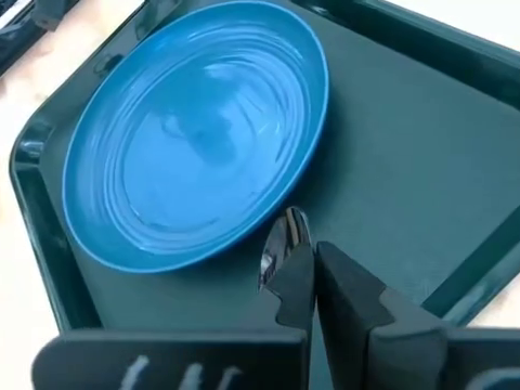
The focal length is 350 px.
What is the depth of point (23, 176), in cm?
36.6
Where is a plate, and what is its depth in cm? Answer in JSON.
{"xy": [195, 137], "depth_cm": 28.9}
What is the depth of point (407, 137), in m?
0.218
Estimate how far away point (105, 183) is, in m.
0.301
